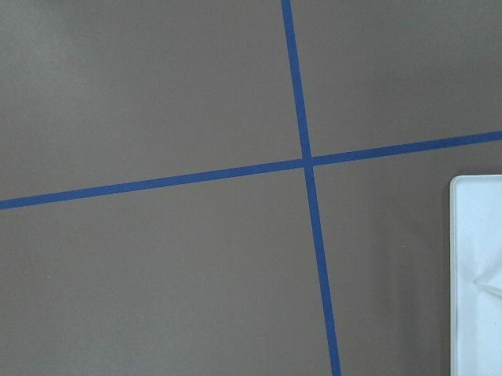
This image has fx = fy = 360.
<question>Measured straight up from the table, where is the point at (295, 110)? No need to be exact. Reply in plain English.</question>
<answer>Its height is 0 cm.</answer>
